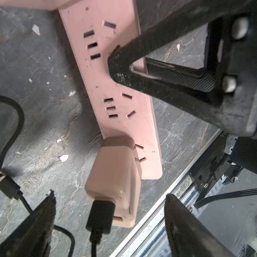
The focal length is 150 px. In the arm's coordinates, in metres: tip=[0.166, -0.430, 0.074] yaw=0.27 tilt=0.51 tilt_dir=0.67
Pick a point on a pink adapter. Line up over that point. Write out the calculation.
Pink adapter: pixel (114, 168)
Going straight down, the gripper lands at: (109, 205)
Offset right in the image ≈ 0.008 m
Offset up in the image ≈ 0.018 m
Image right, in the arm's axes = (cos(yaw), sin(yaw)) = (cos(0.27), sin(0.27)) = (0.964, 0.267)
Image up, in the arm's axes = (-sin(yaw), cos(yaw)) = (-0.267, 0.964)
Move = offset right * image right + offset up * image up = 0.008 * (0.964, 0.267) + 0.018 * (-0.267, 0.964) = (0.003, 0.019) m
New position = tip + move = (0.166, -0.430) + (0.003, 0.019) = (0.169, -0.411) m
Distance to move = sqrt(0.003^2 + 0.019^2) = 0.019 m
Lined up before moving (within 0.02 m)? 0.019 < 0.02, so yes
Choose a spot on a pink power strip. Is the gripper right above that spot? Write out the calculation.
Pink power strip: pixel (95, 78)
Going straight down, the gripper lands at: (109, 205)
Offset right in the image ≈ 0.006 m, ignoring height (the point only appears left of the landing spot because of the viewpoint)
Offset up in the image ≈ 0.070 m
Image right, in the arm's axes = (cos(yaw), sin(yaw)) = (cos(0.27), sin(0.27)) = (0.964, 0.267)
Image up, in the arm's axes = (-sin(yaw), cos(yaw)) = (-0.267, 0.964)
Move = offset right * image right + offset up * image up = 0.006 * (0.964, 0.267) + 0.070 * (-0.267, 0.964) = (-0.013, 0.069) m
New position = tip + move = (0.166, -0.430) + (-0.013, 0.069) = (0.153, -0.361) m
Distance to move = sqrt((-0.013)^2 + 0.069^2) = 0.070 m
Lined up (within 0.02 m)? 0.070 >= 0.02, so no
